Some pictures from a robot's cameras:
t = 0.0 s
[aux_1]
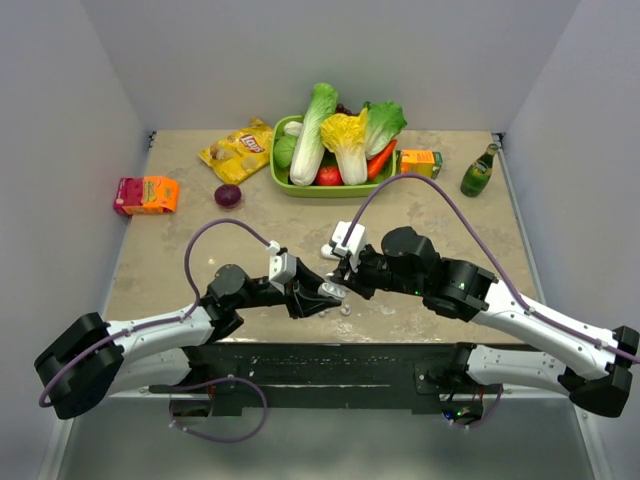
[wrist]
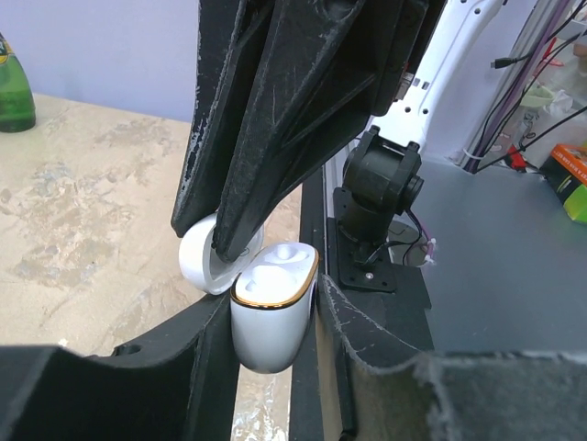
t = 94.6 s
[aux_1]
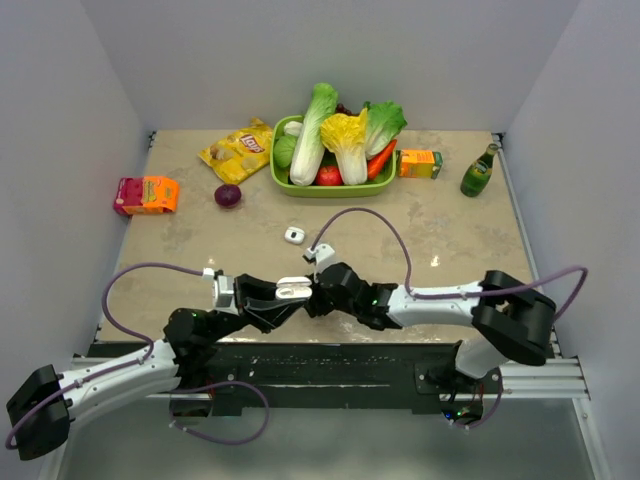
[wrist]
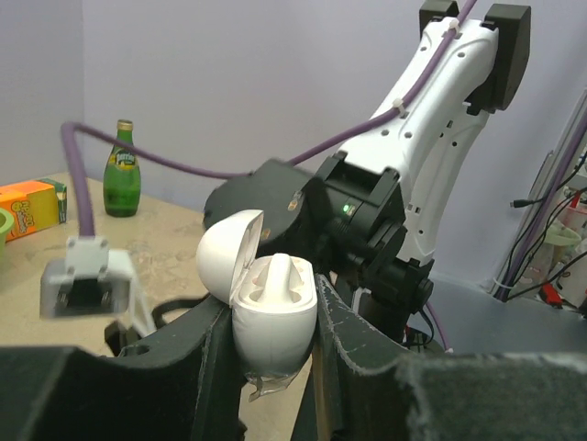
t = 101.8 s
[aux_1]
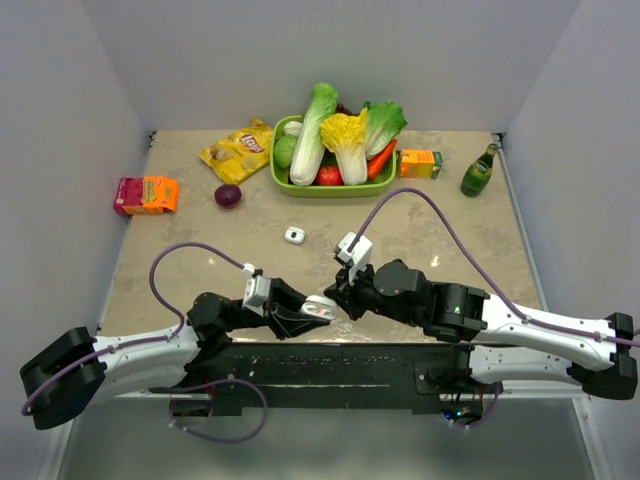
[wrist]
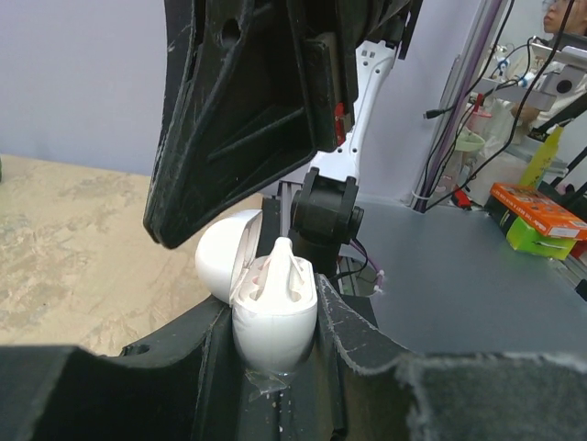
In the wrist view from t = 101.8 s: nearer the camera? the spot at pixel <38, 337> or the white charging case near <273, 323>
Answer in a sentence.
That would be the white charging case near <273, 323>.
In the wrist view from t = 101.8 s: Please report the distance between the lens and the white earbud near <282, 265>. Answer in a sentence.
It's about 11.5 cm away.
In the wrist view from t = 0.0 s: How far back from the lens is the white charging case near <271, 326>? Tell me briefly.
10.3 cm or so.
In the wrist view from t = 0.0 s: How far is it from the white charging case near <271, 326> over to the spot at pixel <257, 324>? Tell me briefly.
Around 0.4 cm, point to point.
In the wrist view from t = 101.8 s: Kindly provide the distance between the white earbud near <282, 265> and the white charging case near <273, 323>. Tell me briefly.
Around 2.6 cm.
